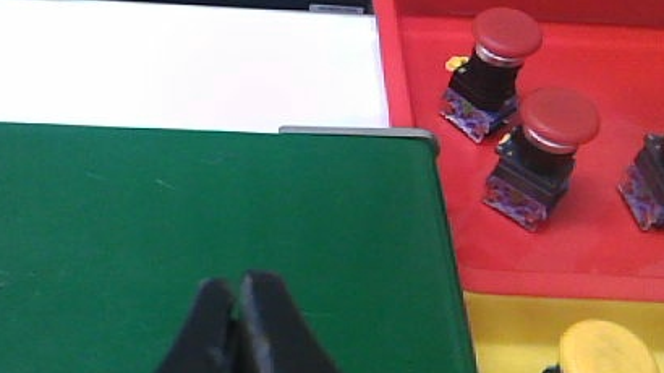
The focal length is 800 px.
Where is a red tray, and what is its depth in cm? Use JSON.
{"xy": [637, 41], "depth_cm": 54.4}
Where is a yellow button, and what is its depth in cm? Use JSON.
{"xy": [608, 367], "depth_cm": 30.6}
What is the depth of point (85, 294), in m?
0.329
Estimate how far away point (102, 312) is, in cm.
32.3
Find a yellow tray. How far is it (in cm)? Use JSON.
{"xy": [519, 330], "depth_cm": 38.9}
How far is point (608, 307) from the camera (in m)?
0.380
